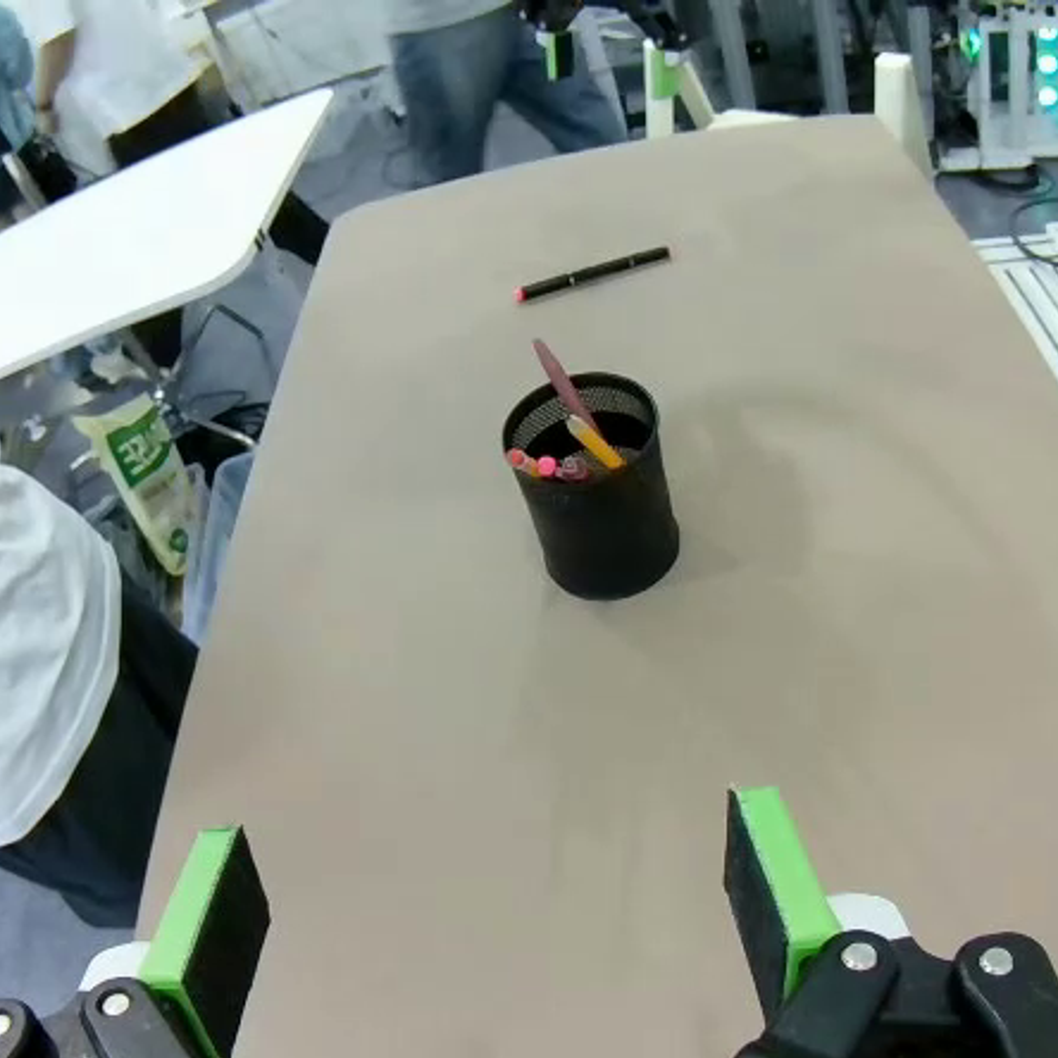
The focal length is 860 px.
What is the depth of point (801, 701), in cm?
41.9
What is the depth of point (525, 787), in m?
0.437
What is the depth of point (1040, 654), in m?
0.388
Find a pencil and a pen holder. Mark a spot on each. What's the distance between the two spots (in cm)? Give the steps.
Pencil: pixel (582, 430), depth ~ 41.7 cm
Pen holder: pixel (608, 534), depth ~ 44.4 cm
Difference in the image plane ~ 5.3 cm
Depth difference = 44.4 - 41.7 = 2.7 cm
Distance = sqrt(difference in the image plane**2 + depth difference**2) = sqrt(5.3**2 + 2.7**2) = 5.9 cm
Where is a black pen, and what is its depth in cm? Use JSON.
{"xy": [661, 251], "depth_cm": 67.0}
